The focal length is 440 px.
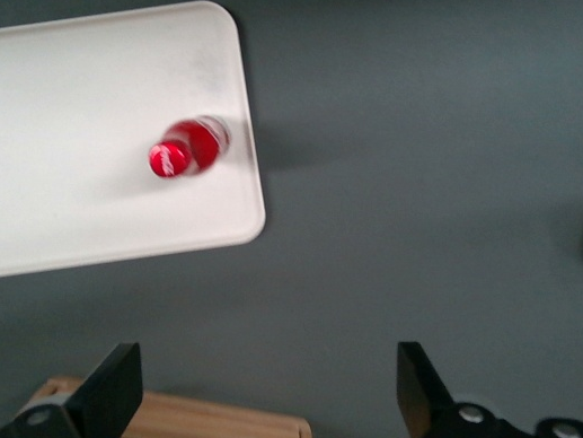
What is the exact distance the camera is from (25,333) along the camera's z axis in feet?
1.756

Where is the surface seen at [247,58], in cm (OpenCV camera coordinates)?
(-4.8, -17.4, 46.3)

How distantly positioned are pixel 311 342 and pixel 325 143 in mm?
251

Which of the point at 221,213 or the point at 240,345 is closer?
the point at 221,213

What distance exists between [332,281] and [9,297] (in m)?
0.389

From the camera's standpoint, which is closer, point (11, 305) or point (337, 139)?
point (337, 139)

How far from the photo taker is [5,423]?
56.6 centimetres

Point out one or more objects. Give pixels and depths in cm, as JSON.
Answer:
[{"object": "tray", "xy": [40, 133], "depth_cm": 47.2}, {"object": "bottle", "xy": [186, 148], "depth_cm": 32.2}]

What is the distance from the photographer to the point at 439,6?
45.9 cm

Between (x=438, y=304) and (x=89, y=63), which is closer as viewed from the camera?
(x=89, y=63)

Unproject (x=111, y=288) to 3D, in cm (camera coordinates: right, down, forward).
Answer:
(-21.7, 8.3, 52.5)

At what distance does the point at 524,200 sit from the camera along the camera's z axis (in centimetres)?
52.2

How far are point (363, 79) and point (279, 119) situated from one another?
10.3 cm

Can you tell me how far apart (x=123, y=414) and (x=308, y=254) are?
0.404 metres

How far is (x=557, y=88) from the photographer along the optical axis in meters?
0.489

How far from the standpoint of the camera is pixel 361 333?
558 millimetres

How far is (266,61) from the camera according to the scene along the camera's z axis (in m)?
0.465

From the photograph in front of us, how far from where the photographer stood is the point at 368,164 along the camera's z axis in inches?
19.72
